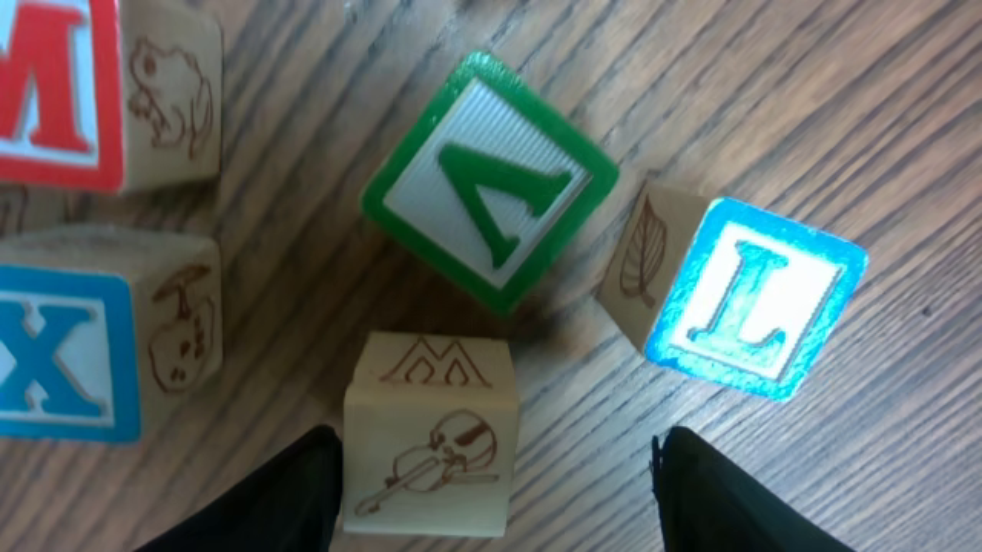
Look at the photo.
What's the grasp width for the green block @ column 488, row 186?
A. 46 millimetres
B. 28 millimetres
B. 28 millimetres
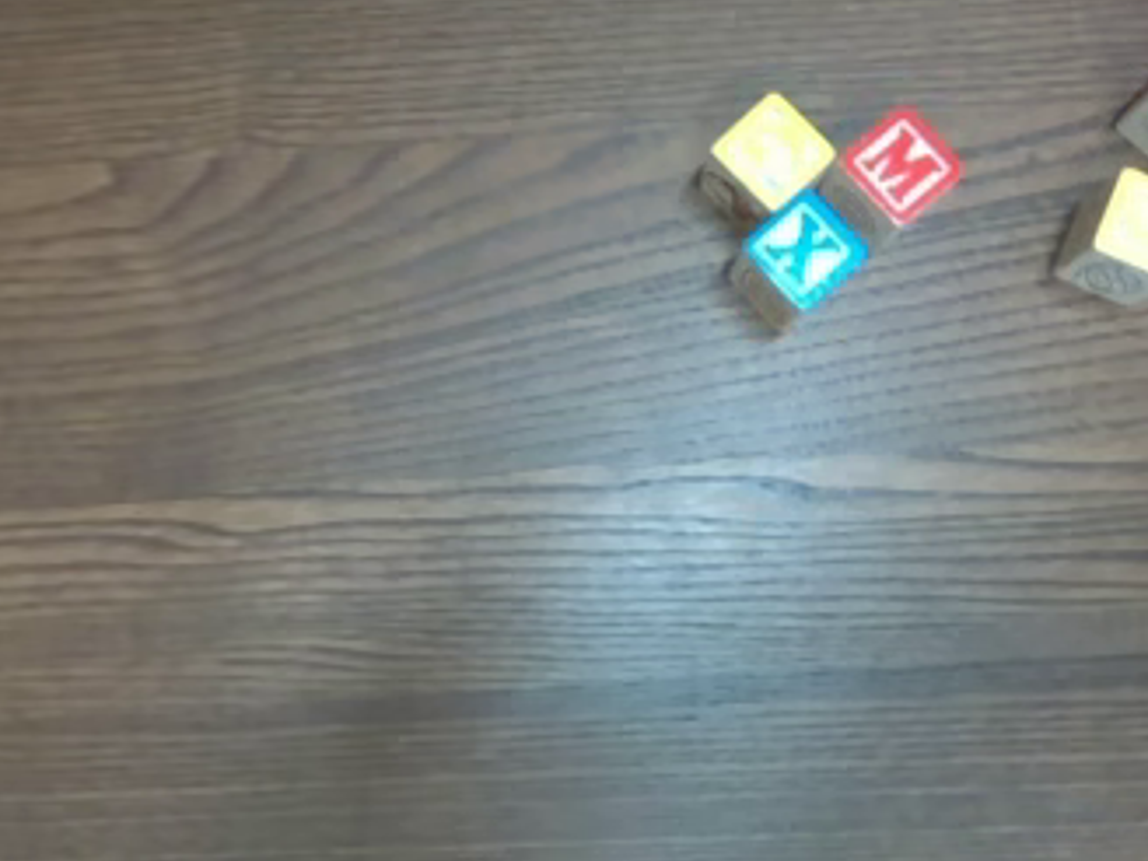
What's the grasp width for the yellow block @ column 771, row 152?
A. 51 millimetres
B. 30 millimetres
B. 30 millimetres
